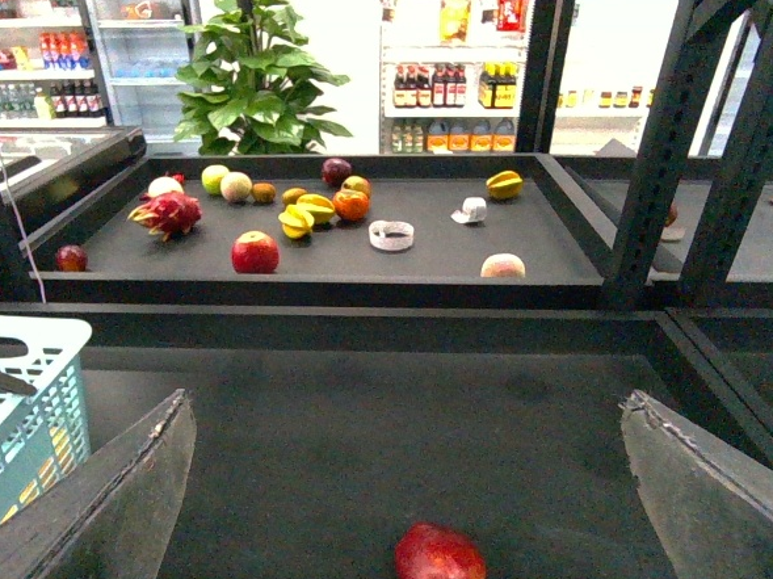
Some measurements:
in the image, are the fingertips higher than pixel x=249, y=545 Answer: Yes.
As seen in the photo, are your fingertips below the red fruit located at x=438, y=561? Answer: No.
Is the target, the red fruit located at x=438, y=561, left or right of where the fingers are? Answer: Going by the photo, right.
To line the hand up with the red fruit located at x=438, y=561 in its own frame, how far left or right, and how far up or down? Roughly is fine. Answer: You'd move 7 cm right and 38 cm down.
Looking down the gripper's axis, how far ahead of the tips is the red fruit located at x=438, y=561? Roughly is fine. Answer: 21 cm more.
